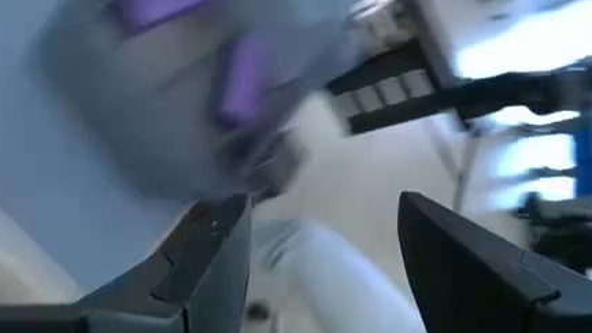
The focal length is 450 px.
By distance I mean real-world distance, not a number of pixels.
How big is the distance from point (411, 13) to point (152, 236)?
1.695ft

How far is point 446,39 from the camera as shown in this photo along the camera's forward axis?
26.17 inches

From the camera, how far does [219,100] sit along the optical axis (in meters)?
0.328

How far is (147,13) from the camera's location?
0.927 ft

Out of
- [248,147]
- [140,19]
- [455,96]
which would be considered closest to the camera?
[140,19]

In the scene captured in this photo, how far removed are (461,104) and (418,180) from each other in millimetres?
1663

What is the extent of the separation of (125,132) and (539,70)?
59.2cm

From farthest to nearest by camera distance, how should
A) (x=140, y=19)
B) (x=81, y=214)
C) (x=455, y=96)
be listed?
(x=455, y=96) > (x=140, y=19) > (x=81, y=214)

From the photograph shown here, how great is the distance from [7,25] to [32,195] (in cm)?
8.9

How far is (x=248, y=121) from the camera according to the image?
332 mm

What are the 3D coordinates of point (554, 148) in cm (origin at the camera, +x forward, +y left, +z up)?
(391.3, -224.4, 15.9)

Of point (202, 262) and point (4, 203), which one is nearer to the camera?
point (202, 262)

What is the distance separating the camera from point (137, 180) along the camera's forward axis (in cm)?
26.6

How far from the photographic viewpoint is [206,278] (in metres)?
0.070

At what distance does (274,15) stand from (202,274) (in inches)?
13.72

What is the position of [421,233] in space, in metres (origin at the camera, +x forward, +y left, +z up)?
(0.091, -0.025, -0.013)

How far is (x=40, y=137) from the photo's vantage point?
0.225 m

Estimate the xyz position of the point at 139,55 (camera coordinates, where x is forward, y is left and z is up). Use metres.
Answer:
(0.280, 0.102, 0.072)

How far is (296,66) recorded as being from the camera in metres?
0.391

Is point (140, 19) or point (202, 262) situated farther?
point (140, 19)

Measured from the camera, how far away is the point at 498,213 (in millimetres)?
3293

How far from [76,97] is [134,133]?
38mm

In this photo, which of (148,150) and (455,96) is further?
(455,96)
